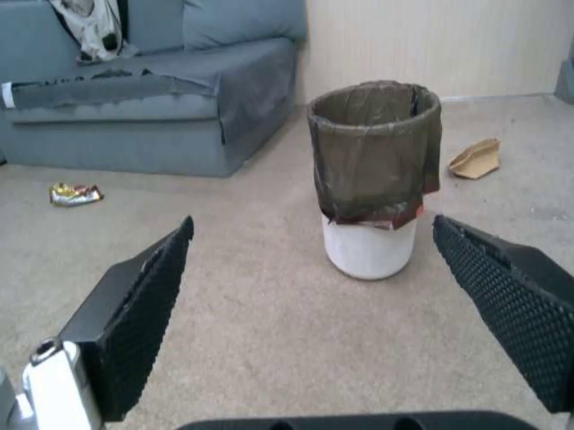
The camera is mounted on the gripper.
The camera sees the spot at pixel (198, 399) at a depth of 46 centimetres.
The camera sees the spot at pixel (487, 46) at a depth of 135 centimetres.
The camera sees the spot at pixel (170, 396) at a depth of 46 centimetres.
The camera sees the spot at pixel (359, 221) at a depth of 54 centimetres.
